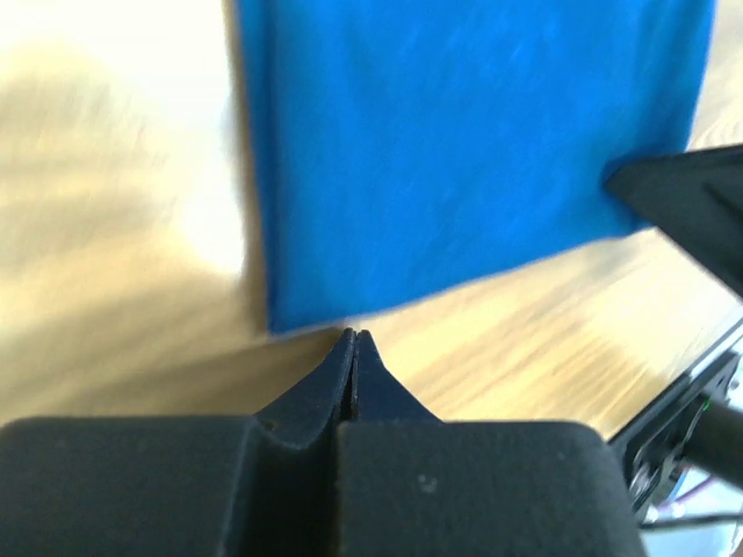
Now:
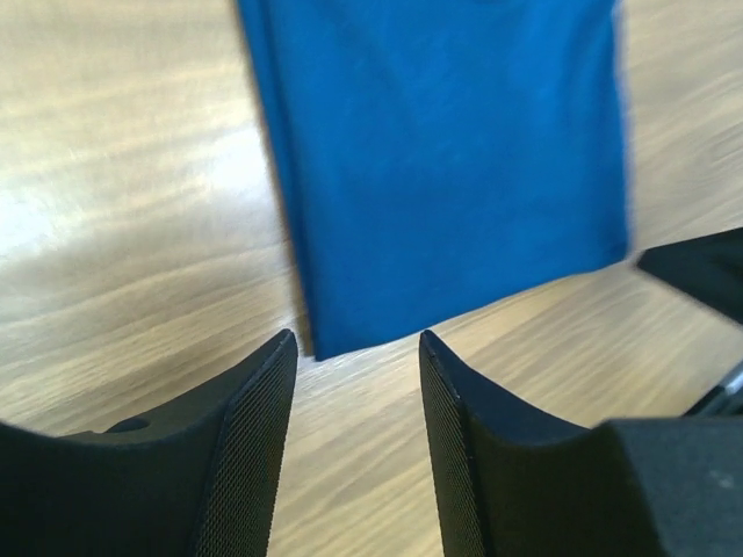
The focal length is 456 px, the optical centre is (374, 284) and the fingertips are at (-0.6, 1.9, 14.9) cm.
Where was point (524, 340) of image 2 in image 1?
[531, 319]
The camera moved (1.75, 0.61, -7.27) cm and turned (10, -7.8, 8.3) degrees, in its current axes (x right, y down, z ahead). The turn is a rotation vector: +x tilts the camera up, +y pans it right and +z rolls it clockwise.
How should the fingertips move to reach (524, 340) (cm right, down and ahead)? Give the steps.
Same point in image 1: (531, 319)
Lens distortion: small
Corrected for the turn = (531, 319) rotated by (-10, 7.8, -8.3) degrees = (619, 375)
Parallax in x = 619 − 524 = 95 px
Pixels from centre = 619 − 374 = 245 px
Depth = (focal length × move right − pixels from centre × move ahead) / parallax = (456 × 1.75 − 245 × (-7.27)) / 95 = (798 − (-1781.15)) / 95 = 2579.15 / 95 = 27.1 cm
Right of the camera = (x − centre x) × depth / focal length = (524 − 374) × 27.1 / 456 = 8.9 cm
Down from the camera = (y − centre y) × depth / focal length = (340 − 284) × 27.1 / 456 = 3.3 cm
From the fingertips = (right, down, depth) − fingertips = (8.9, 3.3, 27.1) − (-0.6, 1.9, 14.9) = (9.5, 1.4, 12.2) cm
Between the fingers? no
